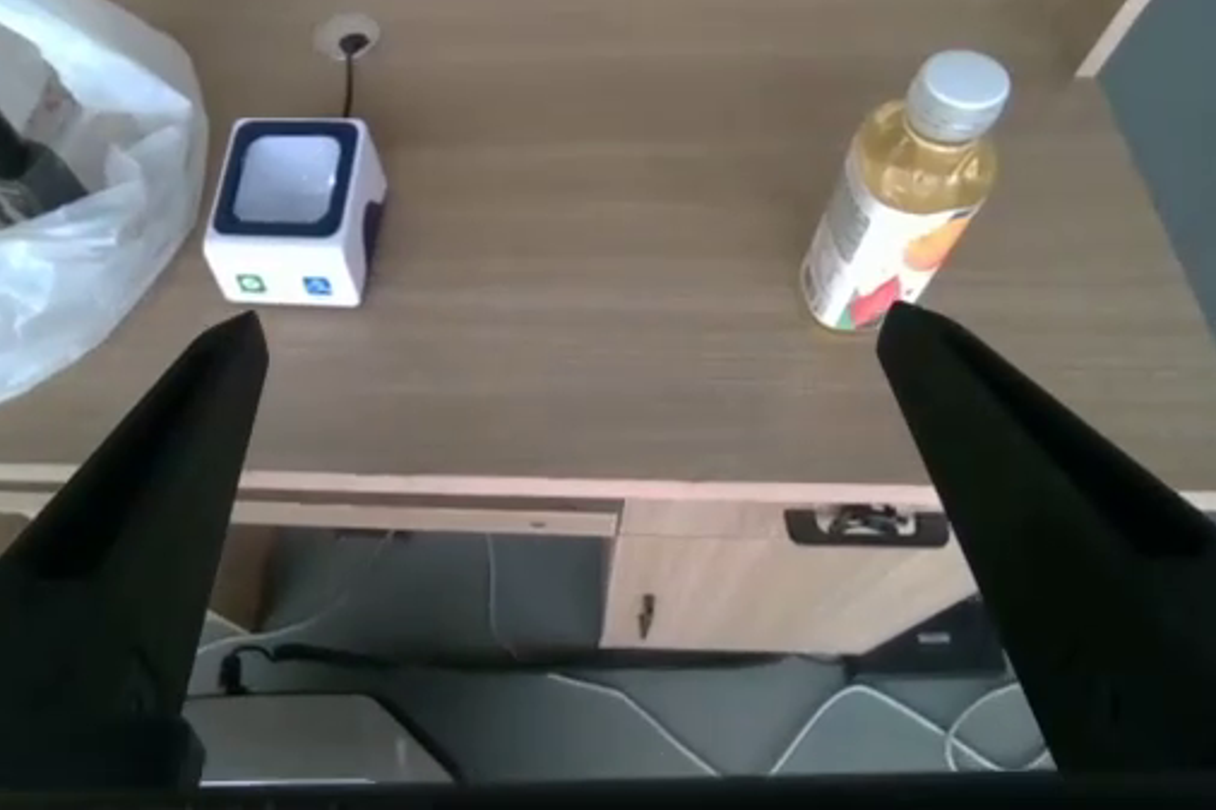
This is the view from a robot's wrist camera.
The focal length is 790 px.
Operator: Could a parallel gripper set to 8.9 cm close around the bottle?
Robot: yes
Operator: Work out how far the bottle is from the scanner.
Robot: 34.7 cm
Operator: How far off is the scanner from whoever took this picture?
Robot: 50.1 cm
